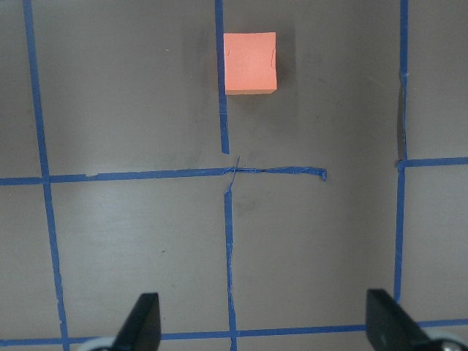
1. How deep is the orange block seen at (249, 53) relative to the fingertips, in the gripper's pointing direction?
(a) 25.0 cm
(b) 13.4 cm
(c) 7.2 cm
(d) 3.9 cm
(a)
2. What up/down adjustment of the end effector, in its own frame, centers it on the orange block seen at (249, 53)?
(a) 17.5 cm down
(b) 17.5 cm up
(b)
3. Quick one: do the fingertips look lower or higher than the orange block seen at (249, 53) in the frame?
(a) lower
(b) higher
(a)
